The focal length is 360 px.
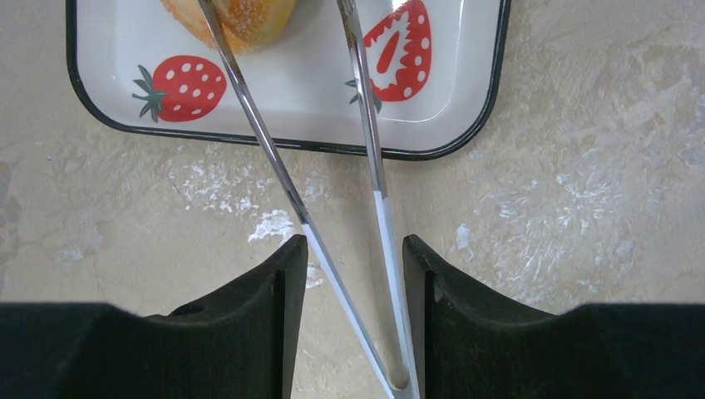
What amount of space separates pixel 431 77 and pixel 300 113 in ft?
0.273

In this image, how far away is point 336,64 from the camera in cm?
21.9

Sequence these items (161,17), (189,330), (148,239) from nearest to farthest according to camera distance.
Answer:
(189,330) → (161,17) → (148,239)

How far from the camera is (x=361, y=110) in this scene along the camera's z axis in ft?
0.709

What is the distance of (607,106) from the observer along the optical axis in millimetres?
208

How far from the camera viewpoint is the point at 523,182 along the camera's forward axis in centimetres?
21.9

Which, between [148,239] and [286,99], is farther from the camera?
[148,239]

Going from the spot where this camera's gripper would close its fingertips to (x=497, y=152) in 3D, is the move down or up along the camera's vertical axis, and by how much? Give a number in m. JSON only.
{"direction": "up", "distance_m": 0.047}

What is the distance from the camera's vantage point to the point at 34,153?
10.04 inches

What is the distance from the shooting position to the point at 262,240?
244 millimetres

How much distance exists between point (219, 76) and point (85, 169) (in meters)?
0.122

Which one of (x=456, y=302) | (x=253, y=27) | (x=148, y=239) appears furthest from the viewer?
(x=148, y=239)

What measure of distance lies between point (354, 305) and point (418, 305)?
0.136 m

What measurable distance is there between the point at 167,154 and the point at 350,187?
128 millimetres

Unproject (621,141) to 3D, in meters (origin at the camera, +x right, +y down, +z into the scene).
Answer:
(0.155, -0.037, 0.209)

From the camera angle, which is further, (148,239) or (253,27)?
(148,239)

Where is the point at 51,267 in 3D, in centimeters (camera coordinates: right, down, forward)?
(-23.1, 4.7, 26.6)

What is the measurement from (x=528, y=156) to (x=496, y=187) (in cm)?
2.6

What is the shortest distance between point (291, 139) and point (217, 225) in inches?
3.31

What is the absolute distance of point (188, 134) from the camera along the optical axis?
220 millimetres

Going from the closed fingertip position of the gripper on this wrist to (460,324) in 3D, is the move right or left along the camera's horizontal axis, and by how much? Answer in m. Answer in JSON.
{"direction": "right", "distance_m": 0.021}

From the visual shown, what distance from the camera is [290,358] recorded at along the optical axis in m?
0.114

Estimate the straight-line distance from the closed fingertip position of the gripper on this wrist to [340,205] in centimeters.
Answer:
8.7

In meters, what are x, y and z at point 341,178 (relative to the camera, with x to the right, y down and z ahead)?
(-0.012, -0.017, 0.232)

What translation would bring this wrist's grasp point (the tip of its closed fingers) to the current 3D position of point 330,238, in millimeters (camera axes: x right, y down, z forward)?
(-17, 7, 88)

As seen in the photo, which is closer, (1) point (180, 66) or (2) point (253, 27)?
(2) point (253, 27)

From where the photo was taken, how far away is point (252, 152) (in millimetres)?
237
